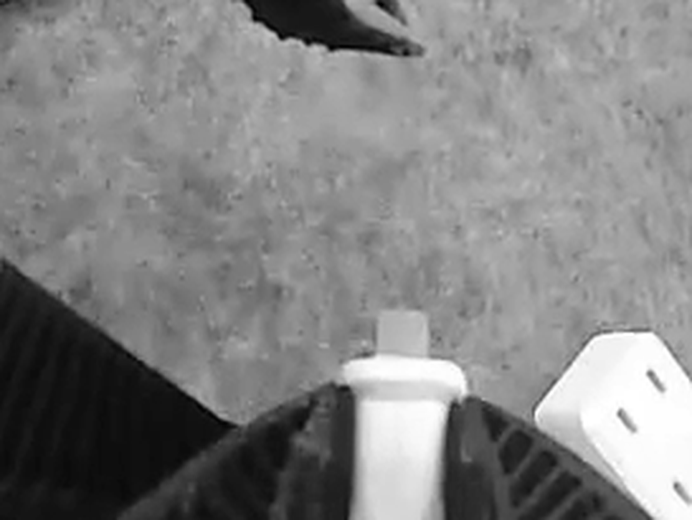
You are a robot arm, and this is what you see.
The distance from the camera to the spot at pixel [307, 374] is 24.1cm.
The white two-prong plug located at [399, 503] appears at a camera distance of 11.8cm.
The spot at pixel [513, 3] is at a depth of 28.1cm.
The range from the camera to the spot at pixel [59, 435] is 10.9cm.
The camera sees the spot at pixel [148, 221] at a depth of 23.6cm.
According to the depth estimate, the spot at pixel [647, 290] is 27.7cm from the camera.
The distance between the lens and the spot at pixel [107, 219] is 23.3cm.
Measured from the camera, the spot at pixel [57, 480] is 11.0cm away.
